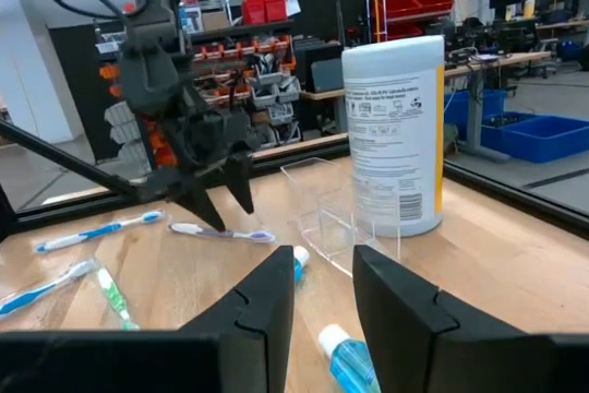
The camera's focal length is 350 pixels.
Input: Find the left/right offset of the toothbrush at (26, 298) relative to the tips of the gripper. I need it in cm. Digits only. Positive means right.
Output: -31.7
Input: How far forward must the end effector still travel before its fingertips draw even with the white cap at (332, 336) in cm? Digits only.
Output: 12.2
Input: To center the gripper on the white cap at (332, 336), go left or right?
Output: right
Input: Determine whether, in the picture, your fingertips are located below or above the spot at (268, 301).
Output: above
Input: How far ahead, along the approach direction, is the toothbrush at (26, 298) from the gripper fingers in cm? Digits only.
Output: 24.3
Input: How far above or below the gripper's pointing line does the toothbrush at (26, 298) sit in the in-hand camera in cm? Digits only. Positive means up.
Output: -19.7
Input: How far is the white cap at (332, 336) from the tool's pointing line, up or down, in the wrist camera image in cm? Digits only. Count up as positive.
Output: -14.1
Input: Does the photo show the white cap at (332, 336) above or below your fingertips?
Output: below
